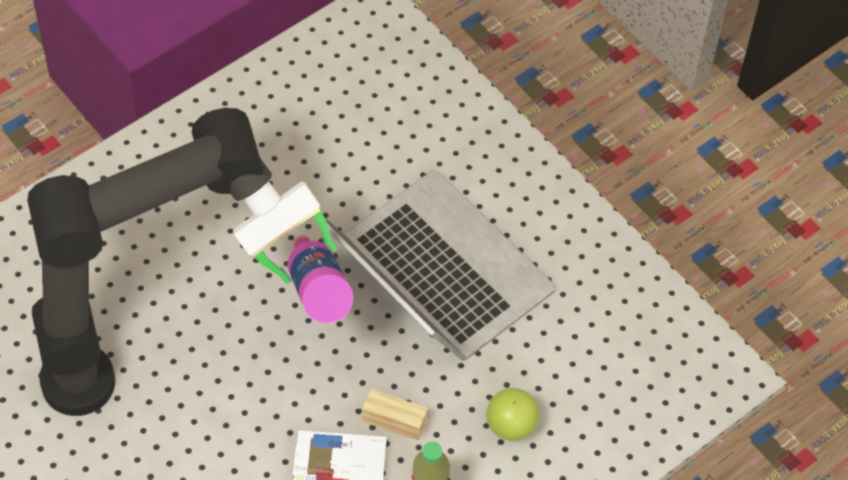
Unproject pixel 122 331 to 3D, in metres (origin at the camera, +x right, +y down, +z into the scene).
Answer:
(-0.494, 0.150, 3.411)

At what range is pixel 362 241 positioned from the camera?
3498mm

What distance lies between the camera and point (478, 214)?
353.4 centimetres

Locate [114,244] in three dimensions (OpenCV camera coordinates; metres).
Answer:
(-0.520, 0.008, 3.497)

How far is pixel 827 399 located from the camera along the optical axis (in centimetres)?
433.4

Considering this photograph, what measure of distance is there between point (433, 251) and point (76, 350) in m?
0.651

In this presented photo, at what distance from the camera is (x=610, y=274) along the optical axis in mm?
3493

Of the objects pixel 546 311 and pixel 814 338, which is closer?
pixel 546 311

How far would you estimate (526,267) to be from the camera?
11.422 ft

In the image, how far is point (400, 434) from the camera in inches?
130.98

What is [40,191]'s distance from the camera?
9.627 ft

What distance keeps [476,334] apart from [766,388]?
48.0 centimetres

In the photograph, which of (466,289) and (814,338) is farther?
(814,338)

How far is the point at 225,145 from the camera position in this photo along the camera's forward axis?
3.126 meters

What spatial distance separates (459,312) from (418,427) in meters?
0.239

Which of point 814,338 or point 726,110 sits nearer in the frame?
point 814,338

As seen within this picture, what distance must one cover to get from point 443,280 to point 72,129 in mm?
1463

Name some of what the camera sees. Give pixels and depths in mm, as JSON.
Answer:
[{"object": "laptop", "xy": [446, 265], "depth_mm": 3478}, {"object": "block", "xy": [394, 414], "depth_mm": 3296}]
